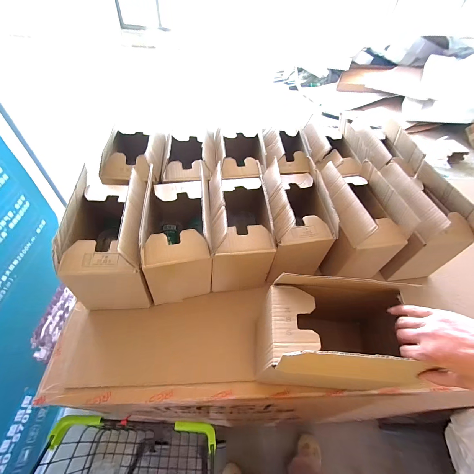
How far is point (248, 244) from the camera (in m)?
0.496
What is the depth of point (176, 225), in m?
0.474
